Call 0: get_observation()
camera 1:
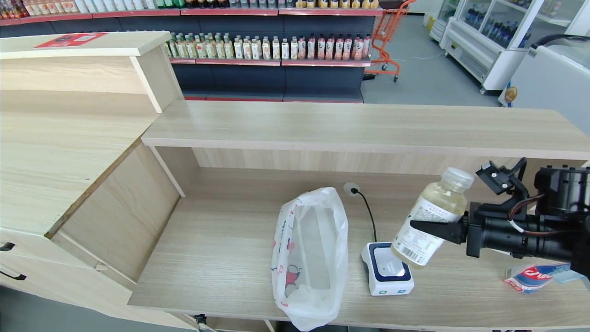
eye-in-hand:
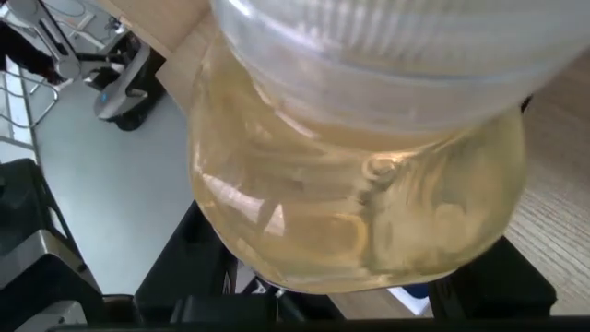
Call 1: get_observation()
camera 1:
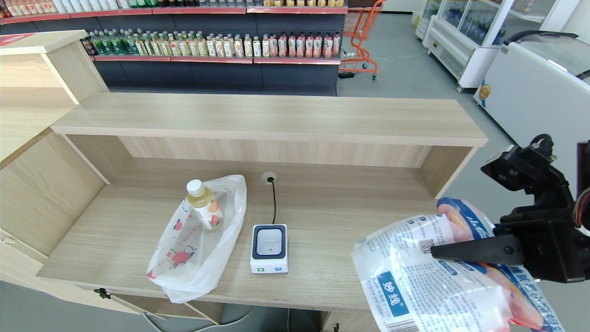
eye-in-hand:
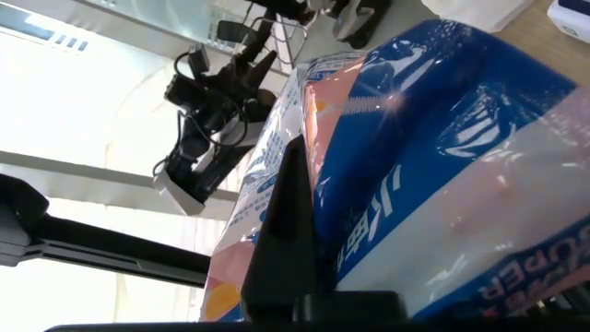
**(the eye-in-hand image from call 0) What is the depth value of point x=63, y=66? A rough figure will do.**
155 centimetres.

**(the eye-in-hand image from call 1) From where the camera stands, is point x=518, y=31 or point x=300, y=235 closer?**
Point x=300, y=235.

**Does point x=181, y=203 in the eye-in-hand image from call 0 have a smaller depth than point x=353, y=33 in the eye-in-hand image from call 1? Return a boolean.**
True

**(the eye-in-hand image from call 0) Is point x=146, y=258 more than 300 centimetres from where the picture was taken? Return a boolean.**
False

